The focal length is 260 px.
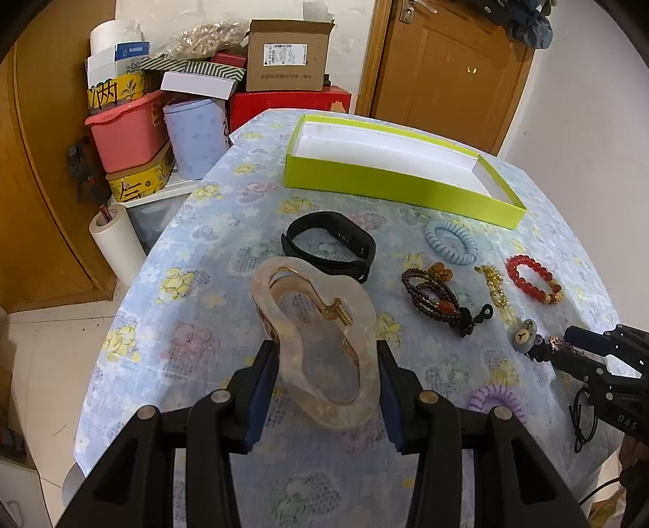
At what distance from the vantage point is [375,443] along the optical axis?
10.4 centimetres

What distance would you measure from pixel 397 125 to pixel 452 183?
22.1 cm

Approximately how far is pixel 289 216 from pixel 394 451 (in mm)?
182

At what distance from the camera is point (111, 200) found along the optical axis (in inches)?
23.65

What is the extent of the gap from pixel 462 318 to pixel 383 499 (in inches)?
4.64

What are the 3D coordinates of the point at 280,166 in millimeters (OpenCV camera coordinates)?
(-48, -107, 267)

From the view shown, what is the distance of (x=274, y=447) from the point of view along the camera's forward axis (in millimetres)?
98

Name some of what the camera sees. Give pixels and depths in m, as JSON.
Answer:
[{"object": "bear charm", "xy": [523, 336], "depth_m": 0.141}, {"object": "black wristband", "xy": [327, 247], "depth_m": 0.189}]

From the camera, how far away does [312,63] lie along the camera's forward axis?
627 millimetres

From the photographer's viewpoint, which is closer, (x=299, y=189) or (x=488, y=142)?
(x=299, y=189)

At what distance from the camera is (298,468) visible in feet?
0.30

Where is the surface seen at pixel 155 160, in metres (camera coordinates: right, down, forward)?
(-0.507, -0.321, 0.617)

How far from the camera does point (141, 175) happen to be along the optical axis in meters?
0.58

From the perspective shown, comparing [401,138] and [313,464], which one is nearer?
[313,464]

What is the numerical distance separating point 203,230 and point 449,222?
0.715ft

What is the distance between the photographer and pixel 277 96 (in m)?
0.67

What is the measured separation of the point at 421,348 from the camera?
0.14 metres

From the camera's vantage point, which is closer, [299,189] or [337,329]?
[337,329]
